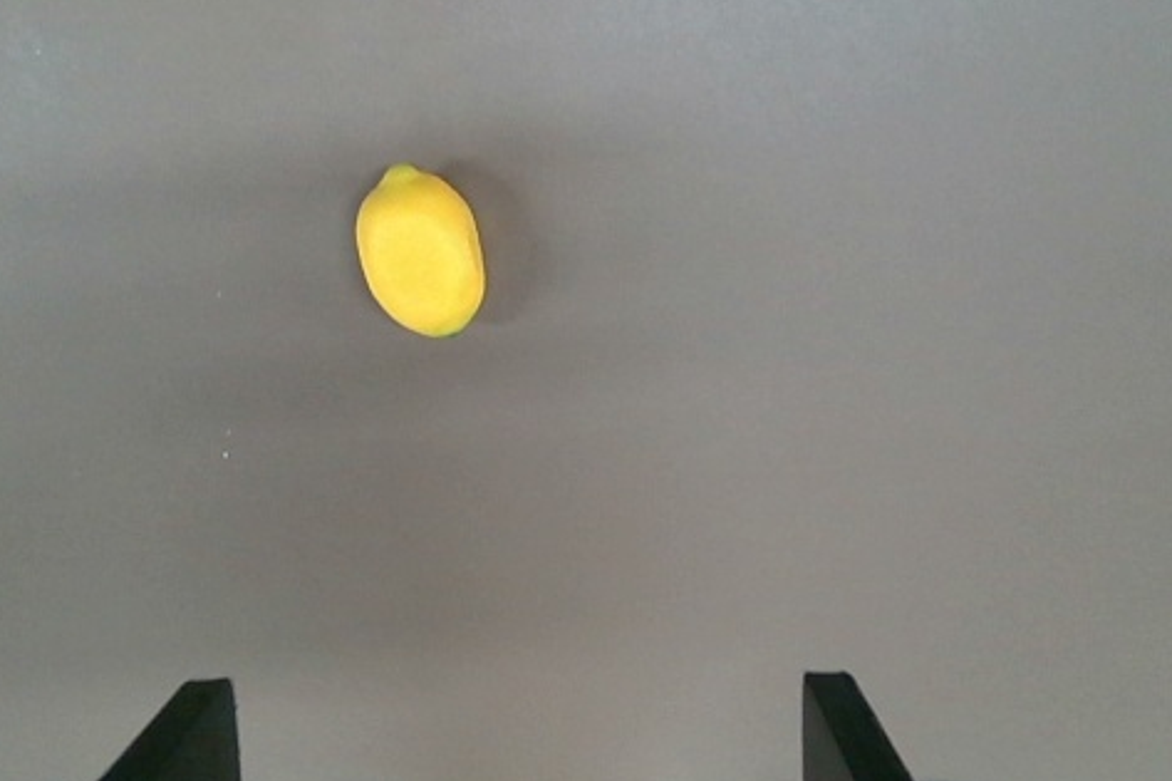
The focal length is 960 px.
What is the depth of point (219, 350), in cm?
55.6
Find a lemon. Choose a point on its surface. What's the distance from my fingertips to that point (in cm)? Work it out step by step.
Where the fingertips would meet: at (520, 692), depth: about 16.4 cm
Lemon: at (422, 254), depth: about 47.8 cm
Ahead = object depth - fingertip depth = 47.8 - 16.4 = 31.4 cm
Right of the fingertips: about -6.9 cm
Down from the fingertips: about -10.4 cm
Distance = sqrt(ahead^2 + right^2 + down^2) = sqrt(31.4^2 + (-6.9)^2 + (-10.4)^2) = 33.8 cm
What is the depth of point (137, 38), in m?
0.51
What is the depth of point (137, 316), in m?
0.55
